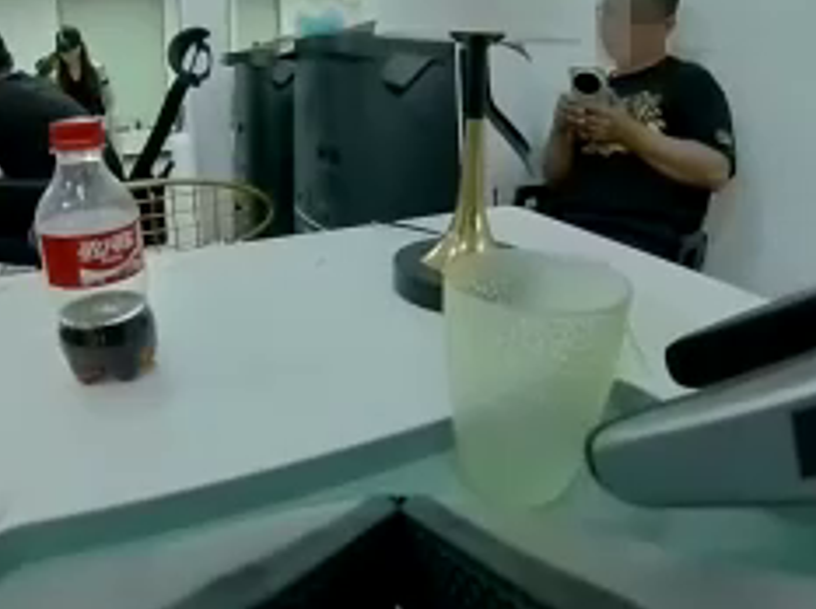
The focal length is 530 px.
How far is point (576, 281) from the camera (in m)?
0.231
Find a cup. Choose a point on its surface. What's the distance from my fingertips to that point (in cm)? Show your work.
Where the fingertips would meet: at (427, 481), depth: about 11.0 cm
Cup: at (537, 323), depth: about 17.9 cm
Forward = object depth - fingertip depth = 17.9 - 11.0 = 6.9 cm
Right of the fingertips: about 4.3 cm
Down from the fingertips: about -2.4 cm
Distance = sqrt(forward^2 + right^2 + down^2) = sqrt(6.9^2 + 4.3^2 + (-2.4)^2) = 8.5 cm
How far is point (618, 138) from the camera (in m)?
1.095
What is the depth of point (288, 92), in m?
2.016
